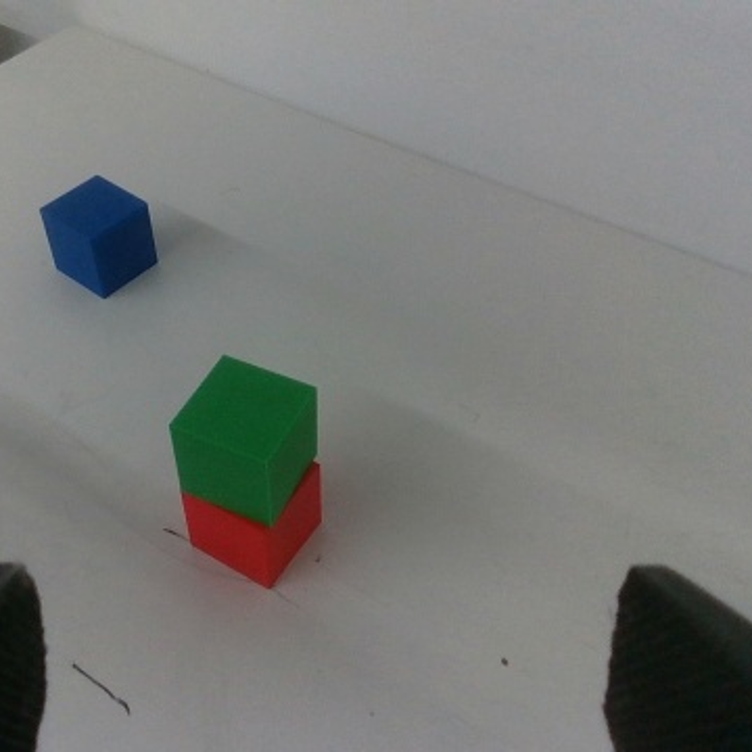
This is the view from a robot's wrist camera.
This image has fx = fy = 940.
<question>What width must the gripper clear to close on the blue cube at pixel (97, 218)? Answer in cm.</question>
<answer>7.2 cm.</answer>
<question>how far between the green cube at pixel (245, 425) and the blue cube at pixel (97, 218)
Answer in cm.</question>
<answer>23.6 cm.</answer>
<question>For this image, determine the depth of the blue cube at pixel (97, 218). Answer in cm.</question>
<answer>59.5 cm.</answer>
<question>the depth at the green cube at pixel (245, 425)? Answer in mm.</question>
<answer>418 mm.</answer>
